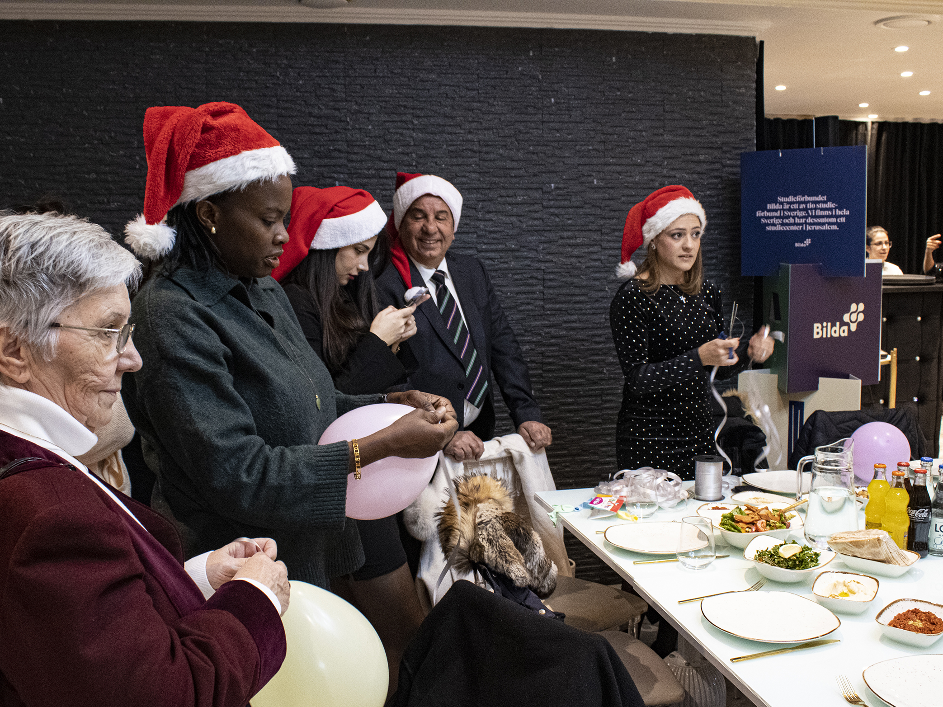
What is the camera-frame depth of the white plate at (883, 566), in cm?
170.7
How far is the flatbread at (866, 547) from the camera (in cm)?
172.6
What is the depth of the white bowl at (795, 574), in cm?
170.1
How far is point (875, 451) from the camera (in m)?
2.191
